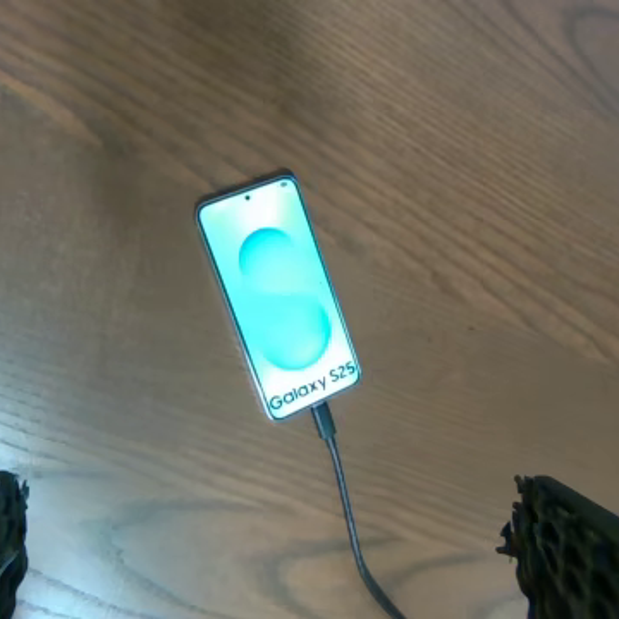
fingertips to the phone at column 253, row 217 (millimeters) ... 269
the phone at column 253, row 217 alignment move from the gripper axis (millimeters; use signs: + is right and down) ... [-9, 29]
